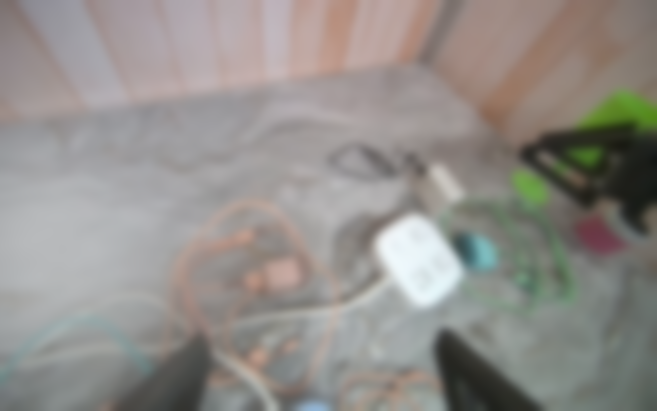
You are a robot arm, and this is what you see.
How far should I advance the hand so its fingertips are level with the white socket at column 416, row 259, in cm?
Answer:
16.6 cm
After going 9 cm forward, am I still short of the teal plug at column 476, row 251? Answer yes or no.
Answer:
Yes
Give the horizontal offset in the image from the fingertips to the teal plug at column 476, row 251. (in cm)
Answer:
Right 21.3 cm
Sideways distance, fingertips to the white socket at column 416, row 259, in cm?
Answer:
Right 11.8 cm
